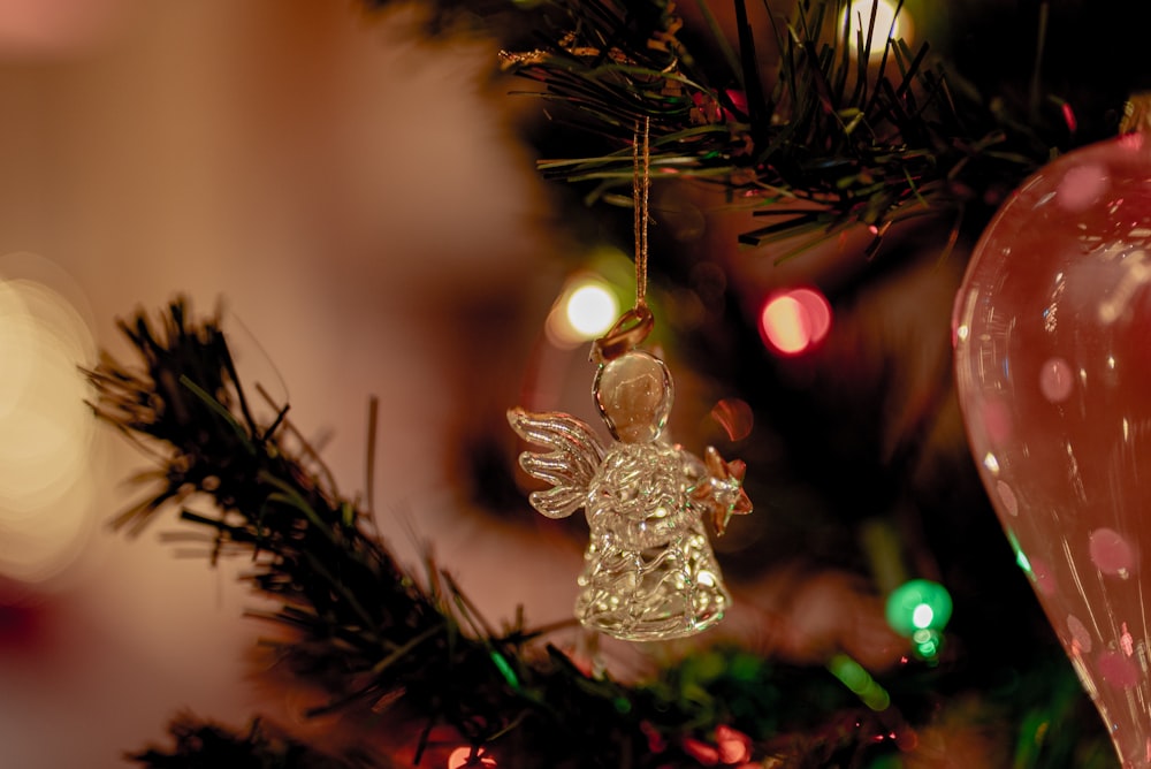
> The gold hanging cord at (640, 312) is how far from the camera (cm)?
The depth is 26.1 cm.
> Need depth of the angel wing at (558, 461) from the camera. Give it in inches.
Estimated at 10.7 in.
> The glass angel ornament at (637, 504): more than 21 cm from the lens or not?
yep
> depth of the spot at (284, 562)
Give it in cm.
Estimated at 24.1 cm.
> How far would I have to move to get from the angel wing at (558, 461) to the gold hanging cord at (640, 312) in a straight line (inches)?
~1.2 in
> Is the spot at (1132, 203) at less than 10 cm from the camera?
nope
